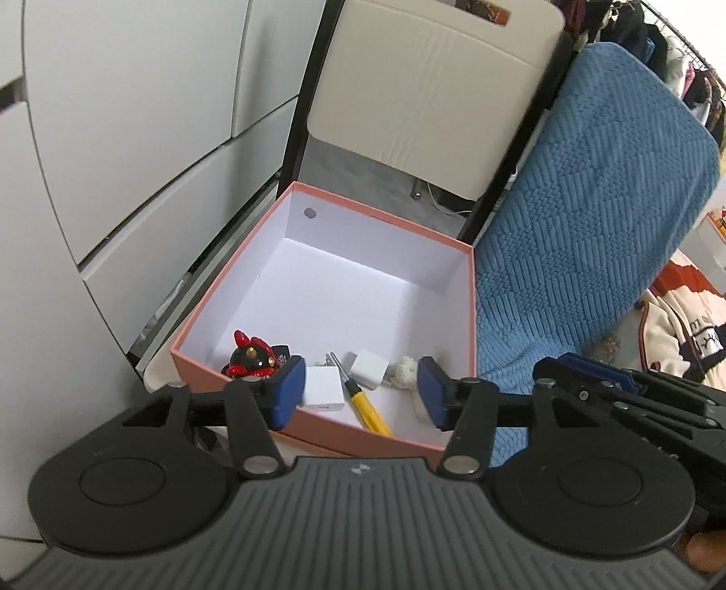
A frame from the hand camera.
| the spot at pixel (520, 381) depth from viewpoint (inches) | 20.5 |
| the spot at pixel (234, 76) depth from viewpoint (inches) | 17.6 |
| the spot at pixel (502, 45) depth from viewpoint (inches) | 13.4 |
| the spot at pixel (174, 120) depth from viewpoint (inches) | 14.5 |
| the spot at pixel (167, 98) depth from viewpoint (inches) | 13.0 |
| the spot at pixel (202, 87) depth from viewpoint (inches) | 15.2 |
